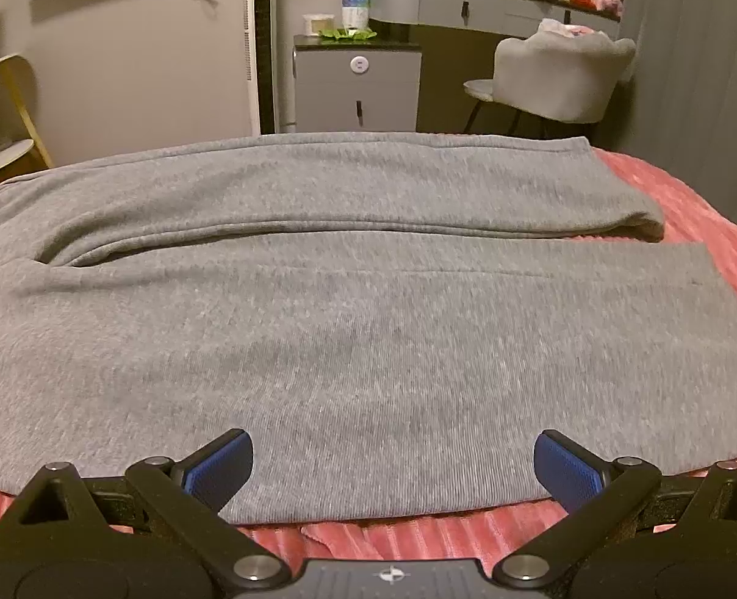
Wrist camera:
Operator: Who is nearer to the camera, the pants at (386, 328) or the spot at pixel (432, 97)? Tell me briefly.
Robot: The pants at (386, 328), by the look of it.
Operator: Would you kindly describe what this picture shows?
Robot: A grey garment is laid out on a pinkish-red, ribbed cover in front of a gripper, with furniture in the background.
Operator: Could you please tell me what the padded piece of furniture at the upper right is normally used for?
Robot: Sitting on
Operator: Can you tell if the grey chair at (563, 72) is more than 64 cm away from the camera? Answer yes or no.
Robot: yes
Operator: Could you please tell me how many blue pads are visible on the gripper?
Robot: There are two blue pads on the gripper.
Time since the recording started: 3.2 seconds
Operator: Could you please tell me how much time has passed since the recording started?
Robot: 3.2 seconds
